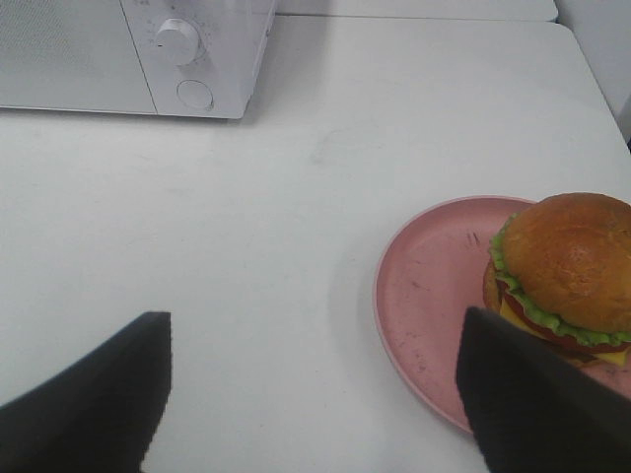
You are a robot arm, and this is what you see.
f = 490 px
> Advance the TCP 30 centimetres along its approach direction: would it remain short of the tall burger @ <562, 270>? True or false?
false
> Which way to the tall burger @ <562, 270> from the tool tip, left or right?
right
